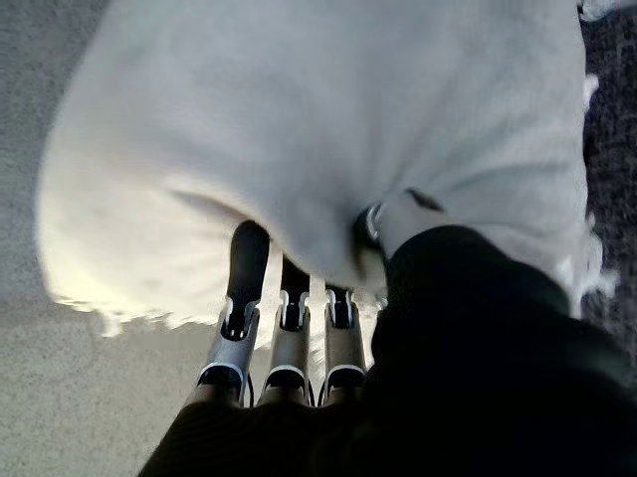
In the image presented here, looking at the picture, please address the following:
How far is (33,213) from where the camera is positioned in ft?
0.823

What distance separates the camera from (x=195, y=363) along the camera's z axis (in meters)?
0.311
